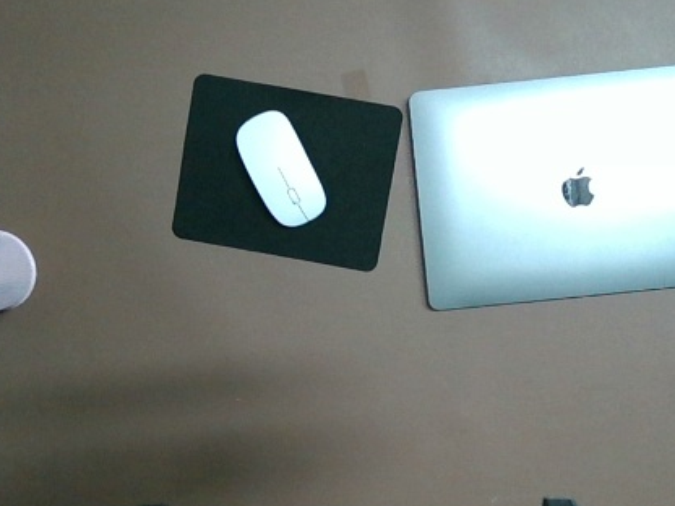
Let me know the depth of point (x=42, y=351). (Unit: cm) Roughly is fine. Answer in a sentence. The camera sees point (x=42, y=351) at a depth of 67 cm.
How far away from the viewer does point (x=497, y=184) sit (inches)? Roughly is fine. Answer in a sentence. Point (x=497, y=184) sits 23 in from the camera.
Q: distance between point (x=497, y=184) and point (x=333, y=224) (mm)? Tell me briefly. Straight-line distance, point (x=497, y=184) to point (x=333, y=224): 164 mm.
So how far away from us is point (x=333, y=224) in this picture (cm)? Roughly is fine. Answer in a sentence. Point (x=333, y=224) sits 62 cm from the camera.
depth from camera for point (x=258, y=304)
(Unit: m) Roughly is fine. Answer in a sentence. The camera sees point (x=258, y=304) at a depth of 0.64 m.
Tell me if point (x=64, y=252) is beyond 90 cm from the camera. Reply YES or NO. NO
